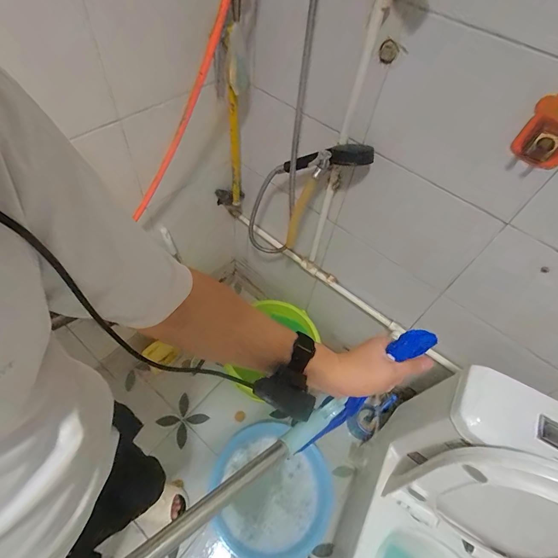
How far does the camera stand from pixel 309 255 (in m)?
1.070

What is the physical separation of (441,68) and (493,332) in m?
0.574

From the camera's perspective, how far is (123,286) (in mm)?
305

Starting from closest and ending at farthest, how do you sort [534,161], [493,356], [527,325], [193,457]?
[534,161] → [527,325] → [493,356] → [193,457]

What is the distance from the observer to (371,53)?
58.9 cm

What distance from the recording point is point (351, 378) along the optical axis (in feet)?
1.339

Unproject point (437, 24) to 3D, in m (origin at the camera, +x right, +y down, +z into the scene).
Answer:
(0.251, -0.404, 0.527)

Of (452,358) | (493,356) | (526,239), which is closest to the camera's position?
(526,239)

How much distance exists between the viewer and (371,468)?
45.78 inches

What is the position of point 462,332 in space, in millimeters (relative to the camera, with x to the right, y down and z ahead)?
(464, 137, 840)

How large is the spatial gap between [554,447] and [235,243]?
1.024m

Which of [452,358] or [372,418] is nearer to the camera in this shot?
[452,358]

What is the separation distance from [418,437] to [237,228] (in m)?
0.869

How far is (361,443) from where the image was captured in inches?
48.50

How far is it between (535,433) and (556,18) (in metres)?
0.646

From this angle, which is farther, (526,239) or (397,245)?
(397,245)

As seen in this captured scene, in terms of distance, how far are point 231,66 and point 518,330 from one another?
0.867m

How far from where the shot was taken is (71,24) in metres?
0.557

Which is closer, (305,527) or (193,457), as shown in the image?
(305,527)

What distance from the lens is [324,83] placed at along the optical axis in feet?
3.445

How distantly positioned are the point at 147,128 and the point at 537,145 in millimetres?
707

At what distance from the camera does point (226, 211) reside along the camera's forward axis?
1208 mm

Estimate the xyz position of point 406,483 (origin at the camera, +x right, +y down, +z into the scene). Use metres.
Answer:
(0.283, 0.453, 0.735)
